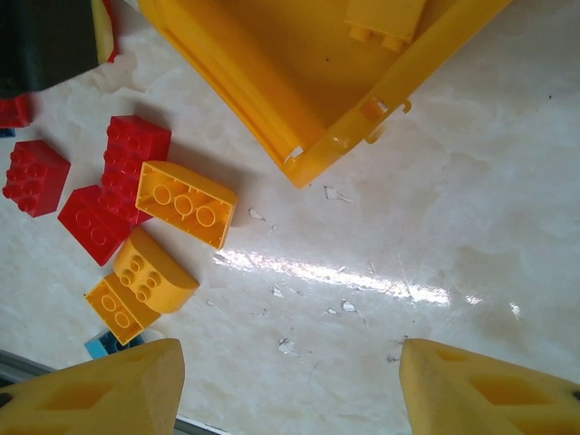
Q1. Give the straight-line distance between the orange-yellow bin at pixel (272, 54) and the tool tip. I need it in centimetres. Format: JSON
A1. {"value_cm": 15.7}

